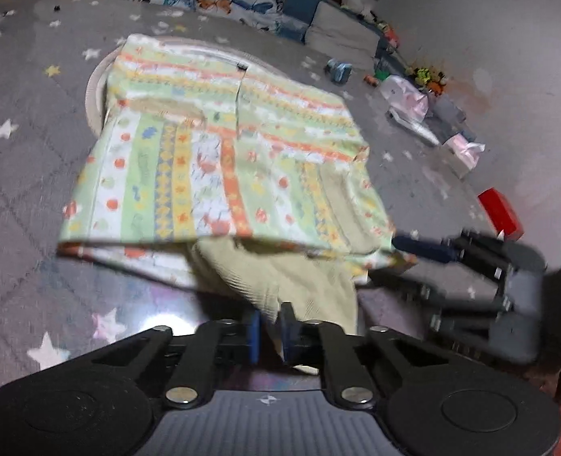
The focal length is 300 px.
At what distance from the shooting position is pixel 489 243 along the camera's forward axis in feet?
0.691

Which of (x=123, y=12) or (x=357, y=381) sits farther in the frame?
(x=123, y=12)

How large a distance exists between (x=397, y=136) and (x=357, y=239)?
35.4 cm

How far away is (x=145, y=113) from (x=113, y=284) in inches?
6.19

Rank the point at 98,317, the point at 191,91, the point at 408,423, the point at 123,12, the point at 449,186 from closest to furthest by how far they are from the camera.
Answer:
1. the point at 408,423
2. the point at 98,317
3. the point at 191,91
4. the point at 123,12
5. the point at 449,186

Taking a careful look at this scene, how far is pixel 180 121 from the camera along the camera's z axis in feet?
0.845

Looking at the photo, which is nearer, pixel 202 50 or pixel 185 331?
pixel 185 331

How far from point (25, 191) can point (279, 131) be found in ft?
0.865

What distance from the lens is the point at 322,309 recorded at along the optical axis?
204 mm

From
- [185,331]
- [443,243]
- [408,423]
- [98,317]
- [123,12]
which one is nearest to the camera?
[408,423]

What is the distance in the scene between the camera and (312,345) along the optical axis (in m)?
0.102

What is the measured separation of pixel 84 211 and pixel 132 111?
0.119 metres

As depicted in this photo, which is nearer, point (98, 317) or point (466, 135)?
point (98, 317)

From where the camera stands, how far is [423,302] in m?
0.186

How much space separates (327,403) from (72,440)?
53 mm

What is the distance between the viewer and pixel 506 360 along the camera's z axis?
127 mm

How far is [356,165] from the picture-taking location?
33.5cm

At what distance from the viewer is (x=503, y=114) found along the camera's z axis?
1.492 m

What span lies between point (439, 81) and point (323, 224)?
89.17 inches

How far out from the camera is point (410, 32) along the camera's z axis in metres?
2.083

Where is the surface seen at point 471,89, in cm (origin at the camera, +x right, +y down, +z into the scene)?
(139.3, -100.7, 168.2)

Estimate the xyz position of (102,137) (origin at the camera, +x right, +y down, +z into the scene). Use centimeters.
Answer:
(-12.9, -6.7, 18.4)

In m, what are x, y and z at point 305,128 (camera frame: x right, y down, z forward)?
(0.032, -0.125, 0.364)
